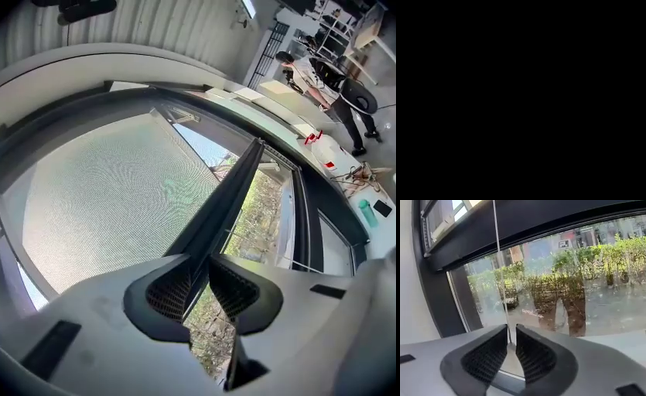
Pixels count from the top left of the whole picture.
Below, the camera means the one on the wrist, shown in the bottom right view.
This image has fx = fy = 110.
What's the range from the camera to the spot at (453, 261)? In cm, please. It's about 25.9 centimeters away.
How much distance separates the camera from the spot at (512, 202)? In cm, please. It's roughly 13.2 centimeters from the lens.
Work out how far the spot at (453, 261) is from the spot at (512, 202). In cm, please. About 23.6 centimeters apart.
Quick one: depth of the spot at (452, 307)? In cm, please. Somewhere near 44.9 centimeters.
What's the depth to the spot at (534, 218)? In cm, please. 13.7 centimeters or so.
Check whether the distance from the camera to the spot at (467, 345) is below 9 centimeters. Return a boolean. true
